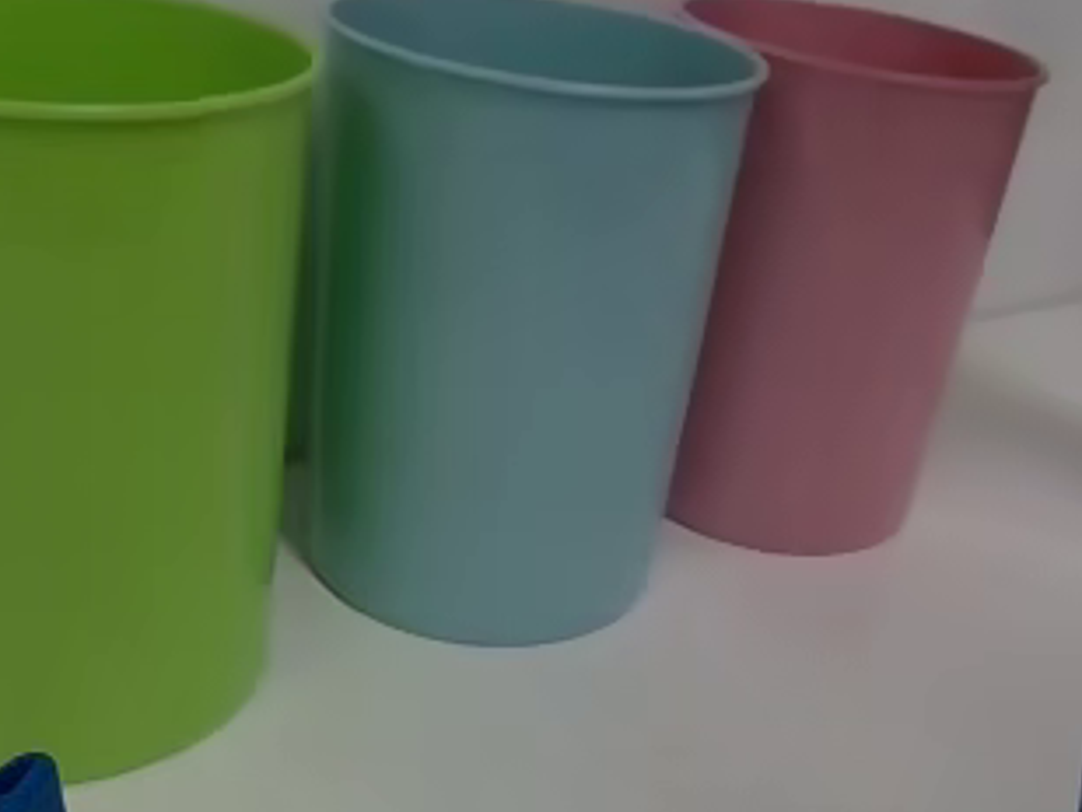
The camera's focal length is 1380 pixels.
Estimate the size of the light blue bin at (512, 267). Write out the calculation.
True size: about 26.1 cm
Opposite edges: (422, 633), (556, 6)
Size in pixels = sqrt((556 - 422)^2 + (633 - 6)^2) = 641 px
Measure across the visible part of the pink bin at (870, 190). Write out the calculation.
True size: about 25.0 cm
Opposite edges: (848, 546), (867, 11)
Size in pixels = sqrt((867 - 848)^2 + (546 - 11)^2) = 535 px
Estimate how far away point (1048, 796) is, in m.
0.477
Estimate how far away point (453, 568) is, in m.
0.498
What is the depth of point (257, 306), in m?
0.393
